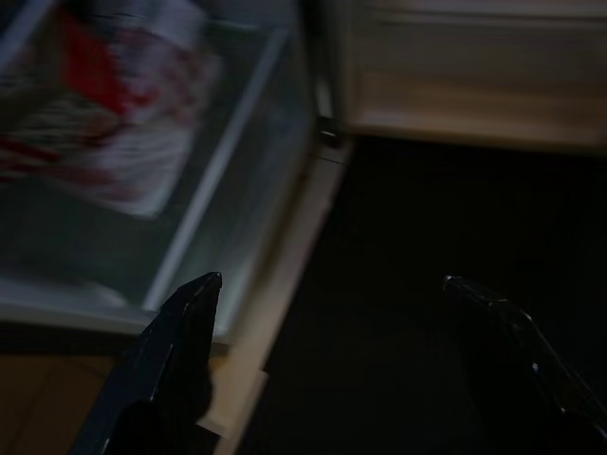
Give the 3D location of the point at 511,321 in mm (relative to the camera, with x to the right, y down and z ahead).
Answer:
(43, 20, 80)

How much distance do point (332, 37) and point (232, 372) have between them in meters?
0.51

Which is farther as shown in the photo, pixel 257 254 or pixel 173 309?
pixel 257 254

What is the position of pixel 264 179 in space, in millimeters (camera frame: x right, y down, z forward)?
(-67, -70, 611)

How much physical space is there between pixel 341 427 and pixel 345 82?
0.51 meters

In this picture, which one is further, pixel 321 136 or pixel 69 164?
pixel 321 136

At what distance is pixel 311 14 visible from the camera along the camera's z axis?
0.46m

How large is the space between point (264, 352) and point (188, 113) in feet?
1.25

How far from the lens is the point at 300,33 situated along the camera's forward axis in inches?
19.29

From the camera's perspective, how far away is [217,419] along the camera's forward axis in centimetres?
58.2

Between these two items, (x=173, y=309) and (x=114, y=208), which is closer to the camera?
(x=173, y=309)

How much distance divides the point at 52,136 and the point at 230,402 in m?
0.45

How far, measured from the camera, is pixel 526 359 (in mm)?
72

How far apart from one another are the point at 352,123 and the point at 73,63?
42.8cm

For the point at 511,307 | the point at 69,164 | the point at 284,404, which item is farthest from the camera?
the point at 284,404

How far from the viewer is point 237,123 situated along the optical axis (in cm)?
49.2

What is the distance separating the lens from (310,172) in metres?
0.71

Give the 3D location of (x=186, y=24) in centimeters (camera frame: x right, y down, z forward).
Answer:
(-13.1, -21.7, 42.0)

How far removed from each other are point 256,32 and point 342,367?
0.49 meters

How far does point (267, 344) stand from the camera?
0.62 m

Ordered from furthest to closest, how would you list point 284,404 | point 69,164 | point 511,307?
point 284,404
point 69,164
point 511,307

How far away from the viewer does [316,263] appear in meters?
0.68

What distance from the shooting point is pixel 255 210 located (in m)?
0.61
